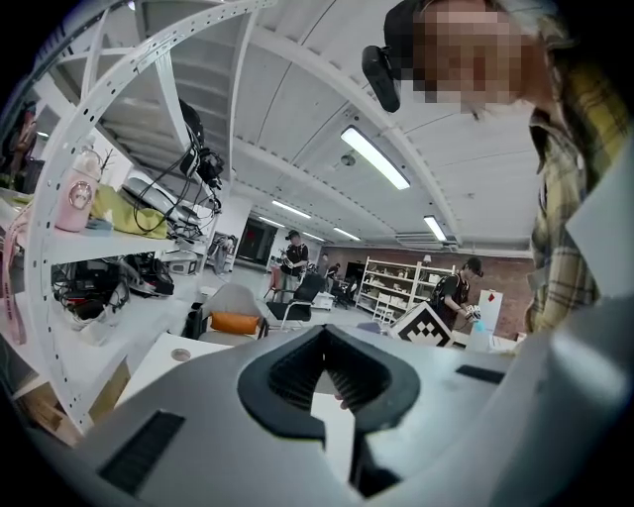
Between pixel x=422, y=287 and pixel x=231, y=176, which is at greater depth? Answer in JSON.

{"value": "pixel x=422, y=287"}

If I'm looking through this camera, how far away is pixel x=438, y=179? [meters] Answer in JSON.

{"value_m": 1.9}

Which is nearer to us in this shot, pixel x=319, y=127 or pixel x=354, y=292? Answer in JSON.

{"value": "pixel x=319, y=127"}

closer one? pixel x=285, y=163 / pixel x=450, y=271
Answer in JSON.

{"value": "pixel x=285, y=163"}

